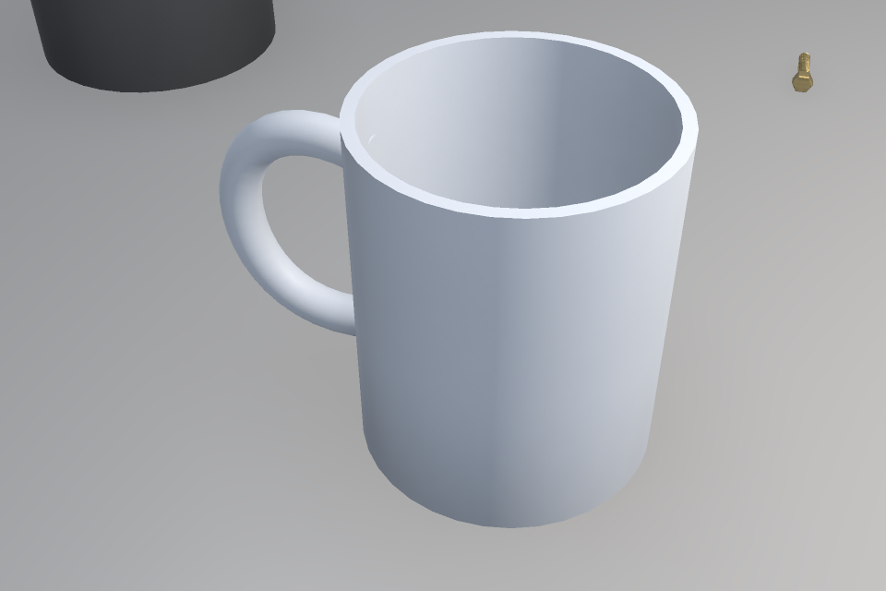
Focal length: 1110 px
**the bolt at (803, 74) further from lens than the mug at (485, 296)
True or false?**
True

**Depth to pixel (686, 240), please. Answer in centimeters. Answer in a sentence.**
The z-distance from the camera to pixel (686, 240) is 33.0 centimetres.

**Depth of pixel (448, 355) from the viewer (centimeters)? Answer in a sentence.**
The image puts pixel (448, 355) at a depth of 22.0 centimetres.

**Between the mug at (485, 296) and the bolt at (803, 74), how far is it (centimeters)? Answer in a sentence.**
The estimated distance from the mug at (485, 296) to the bolt at (803, 74) is 23.4 centimetres.

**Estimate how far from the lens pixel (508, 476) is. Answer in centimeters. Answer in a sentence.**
In camera coordinates, pixel (508, 476) has a depth of 23.8 centimetres.

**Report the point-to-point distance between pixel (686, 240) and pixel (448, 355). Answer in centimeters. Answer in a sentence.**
Going straight from pixel (686, 240) to pixel (448, 355) covers 13.4 centimetres.

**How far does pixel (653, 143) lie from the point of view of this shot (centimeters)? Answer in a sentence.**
Pixel (653, 143) appears at a camera distance of 23.9 centimetres.

